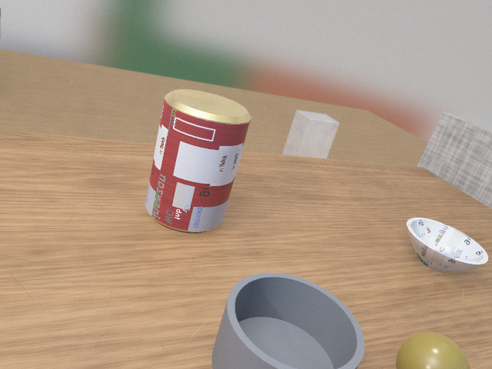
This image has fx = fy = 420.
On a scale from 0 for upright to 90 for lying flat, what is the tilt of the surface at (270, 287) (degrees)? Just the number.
0
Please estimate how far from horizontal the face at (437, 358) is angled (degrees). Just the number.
37
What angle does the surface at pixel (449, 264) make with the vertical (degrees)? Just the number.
37
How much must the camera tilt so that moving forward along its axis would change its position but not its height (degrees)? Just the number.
24
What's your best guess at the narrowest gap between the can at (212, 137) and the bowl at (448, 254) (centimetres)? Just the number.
19
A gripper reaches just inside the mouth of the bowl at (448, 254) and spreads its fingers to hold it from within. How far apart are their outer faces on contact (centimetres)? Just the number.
7
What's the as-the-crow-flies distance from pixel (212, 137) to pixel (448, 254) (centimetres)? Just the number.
29
